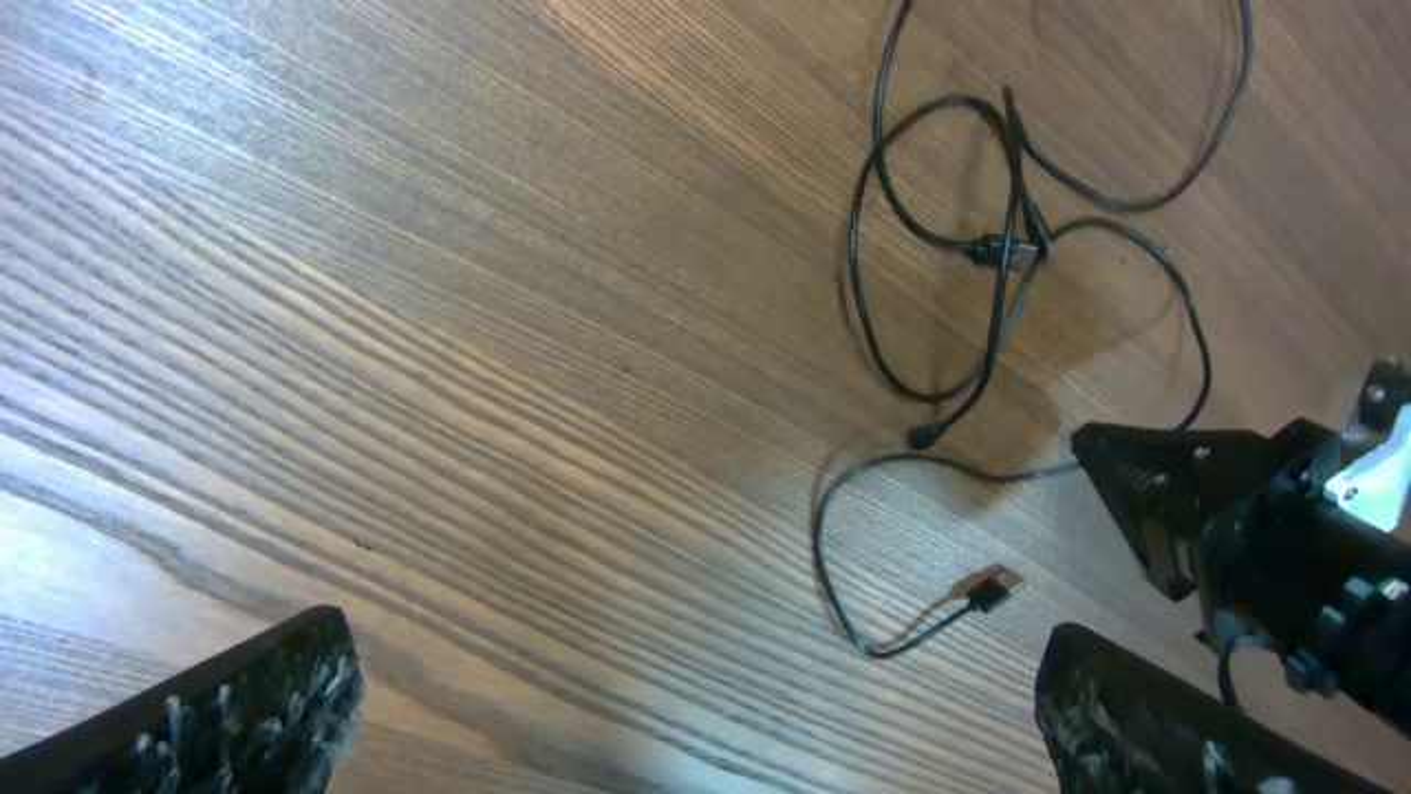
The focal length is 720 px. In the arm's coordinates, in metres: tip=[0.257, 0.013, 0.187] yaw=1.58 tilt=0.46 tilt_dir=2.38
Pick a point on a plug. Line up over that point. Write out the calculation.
Plug: pixel (1002, 585)
Where the gripper would land: (538, 415)
Offset right in the picture ≈ 0.242 m
Offset up in the picture ≈ -0.102 m
Picture right, in the arm's axes = (cos(yaw), sin(yaw)) = (cos(1.58), sin(1.58)) = (-0.009, 1.000)
Picture up, in the arm's axes = (-sin(yaw), cos(yaw)) = (-1.000, -0.009)
Move = offset right * picture right + offset up * picture up = 0.242 * (-0.009, 1.000) + (-0.102) * (-1.000, -0.009) = (0.100, 0.243) m
New position = tip + move = (0.257, 0.013) + (0.100, 0.243) = (0.357, 0.256) m
Length of the move = sqrt(0.100^2 + 0.243^2) = 0.263 m
Lined up to begin with (within 0.02 m)? 0.263 >= 0.02, so no
